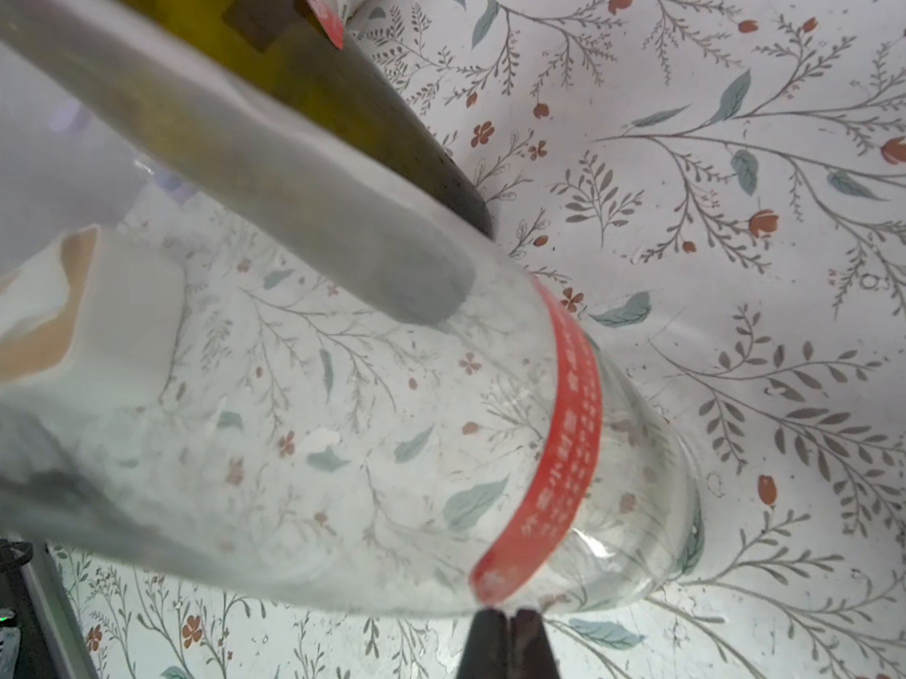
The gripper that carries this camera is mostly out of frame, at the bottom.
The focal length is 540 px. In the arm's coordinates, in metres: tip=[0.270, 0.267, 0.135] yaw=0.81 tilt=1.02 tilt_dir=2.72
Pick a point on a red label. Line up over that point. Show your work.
Red label: at (325, 13)
Spot straight below the gripper: (672, 638)
Offset right in the picture: about -0.066 m
Offset up in the picture: about 0.186 m
Picture right, in the arm's axes = (cos(yaw), sin(yaw)) = (cos(0.81), sin(0.81)) = (0.689, 0.724)
Picture up, in the arm's axes = (-sin(yaw), cos(yaw)) = (-0.724, 0.689)
Move = offset right * picture right + offset up * picture up = -0.066 * (0.689, 0.724) + 0.186 * (-0.724, 0.689) = (-0.180, 0.080) m
Goal = tip + move = (0.270, 0.267) + (-0.180, 0.080) = (0.090, 0.347) m
Length of the move = sqrt((-0.180)^2 + 0.080^2) = 0.197 m
Lined up before the move (within 0.02 m)? 0.197 >= 0.02, so no
